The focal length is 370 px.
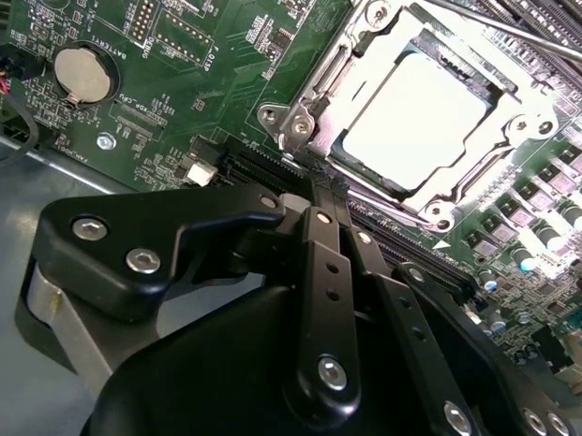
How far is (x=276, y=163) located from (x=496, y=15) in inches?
3.71

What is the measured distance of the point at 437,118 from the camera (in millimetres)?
137

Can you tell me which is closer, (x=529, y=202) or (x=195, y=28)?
(x=195, y=28)

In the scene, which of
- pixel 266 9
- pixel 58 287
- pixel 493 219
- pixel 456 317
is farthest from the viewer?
pixel 493 219

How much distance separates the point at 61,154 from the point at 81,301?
0.379ft

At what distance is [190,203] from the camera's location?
95mm

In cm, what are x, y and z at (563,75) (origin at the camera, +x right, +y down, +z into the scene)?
(9.9, -5.2, 13.3)

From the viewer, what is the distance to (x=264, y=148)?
0.507 ft

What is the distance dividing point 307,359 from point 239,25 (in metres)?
0.115

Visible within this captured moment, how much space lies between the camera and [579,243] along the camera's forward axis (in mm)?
176

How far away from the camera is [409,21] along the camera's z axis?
121mm

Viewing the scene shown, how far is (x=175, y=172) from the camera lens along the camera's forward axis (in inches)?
6.38

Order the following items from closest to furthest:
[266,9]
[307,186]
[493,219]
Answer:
[266,9] → [307,186] → [493,219]

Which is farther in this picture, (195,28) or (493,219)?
(493,219)

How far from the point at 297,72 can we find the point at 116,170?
8.9 cm

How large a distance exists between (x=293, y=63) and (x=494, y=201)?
0.349 ft

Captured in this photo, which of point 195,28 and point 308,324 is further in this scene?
point 195,28

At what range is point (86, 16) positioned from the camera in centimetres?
13.0

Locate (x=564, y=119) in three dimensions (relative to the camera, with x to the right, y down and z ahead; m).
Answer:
(0.107, -0.039, 0.143)

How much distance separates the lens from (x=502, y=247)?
0.179 m

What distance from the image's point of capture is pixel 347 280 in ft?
0.298

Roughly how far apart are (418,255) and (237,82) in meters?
0.114

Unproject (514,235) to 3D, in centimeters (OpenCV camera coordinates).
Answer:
(10.5, 0.8, 17.3)
